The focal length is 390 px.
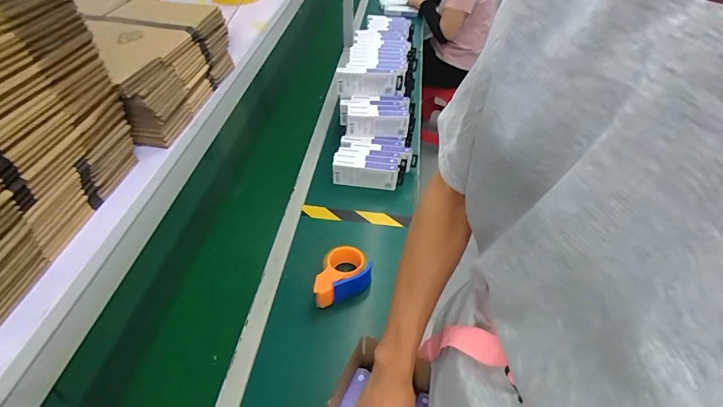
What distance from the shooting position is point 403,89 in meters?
1.17

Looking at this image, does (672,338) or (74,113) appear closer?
(672,338)

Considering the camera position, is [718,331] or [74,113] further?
[74,113]

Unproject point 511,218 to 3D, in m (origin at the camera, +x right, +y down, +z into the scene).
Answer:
(0.139, 0.014, 0.359)

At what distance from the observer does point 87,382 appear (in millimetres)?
643

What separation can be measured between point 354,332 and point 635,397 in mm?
700

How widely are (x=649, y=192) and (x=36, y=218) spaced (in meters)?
0.45

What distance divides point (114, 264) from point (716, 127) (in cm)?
47.4

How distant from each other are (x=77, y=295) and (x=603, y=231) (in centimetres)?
42.0

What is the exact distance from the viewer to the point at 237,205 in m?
1.09

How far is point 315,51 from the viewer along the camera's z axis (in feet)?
5.54

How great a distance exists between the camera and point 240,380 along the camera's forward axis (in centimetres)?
72.4

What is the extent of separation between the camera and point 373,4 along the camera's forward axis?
2.10m

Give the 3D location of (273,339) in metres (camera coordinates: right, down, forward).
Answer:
(-0.178, 0.277, 0.784)

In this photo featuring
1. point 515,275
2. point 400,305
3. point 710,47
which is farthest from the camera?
point 400,305

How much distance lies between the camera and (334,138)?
1.21m

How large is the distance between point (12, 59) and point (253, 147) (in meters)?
0.97

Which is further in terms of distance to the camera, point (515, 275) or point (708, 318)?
point (515, 275)

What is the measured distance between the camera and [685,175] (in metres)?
0.20

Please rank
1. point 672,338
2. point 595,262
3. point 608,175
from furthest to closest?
1. point 595,262
2. point 608,175
3. point 672,338

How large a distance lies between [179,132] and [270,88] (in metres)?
0.96

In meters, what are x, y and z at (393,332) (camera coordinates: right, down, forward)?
(0.042, 0.171, 0.510)

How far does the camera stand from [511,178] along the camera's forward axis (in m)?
0.33
